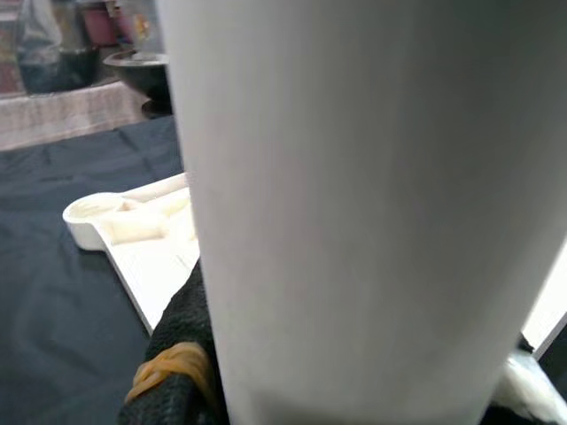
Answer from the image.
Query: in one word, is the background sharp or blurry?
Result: blurry
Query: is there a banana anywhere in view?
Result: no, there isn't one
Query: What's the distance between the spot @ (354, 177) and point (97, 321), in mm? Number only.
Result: 225
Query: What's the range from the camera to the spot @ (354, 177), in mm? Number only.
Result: 43
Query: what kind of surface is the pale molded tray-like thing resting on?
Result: it's resting on a dark, slightly wrinkled cloth-like surface.
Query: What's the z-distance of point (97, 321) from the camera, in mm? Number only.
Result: 218
